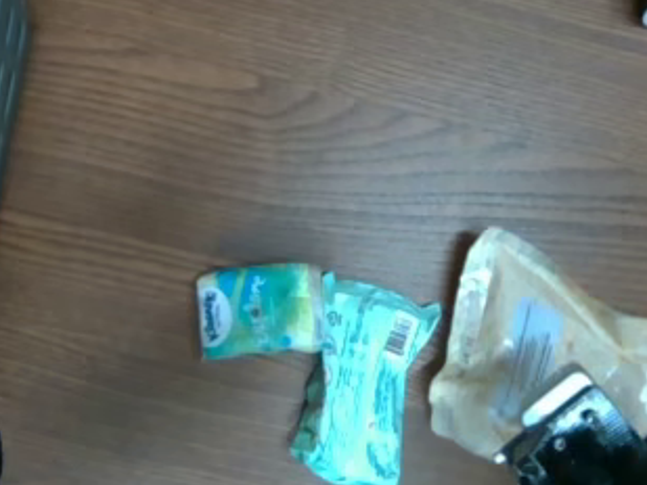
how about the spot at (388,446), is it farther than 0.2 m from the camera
yes
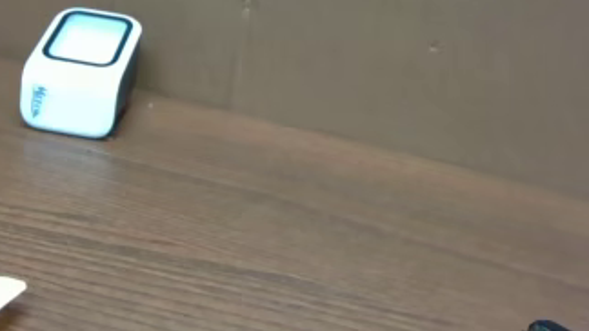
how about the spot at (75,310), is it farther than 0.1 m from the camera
yes
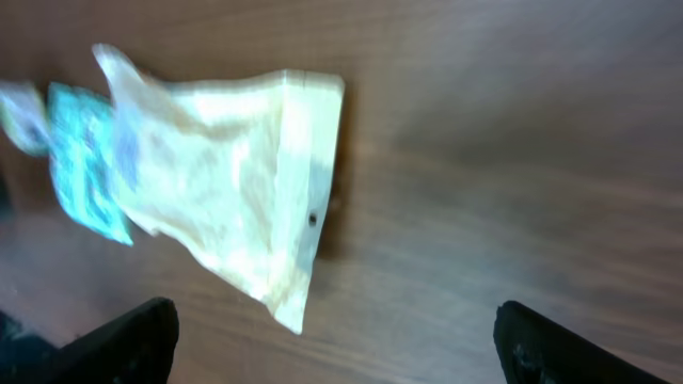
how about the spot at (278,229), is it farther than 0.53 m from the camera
no
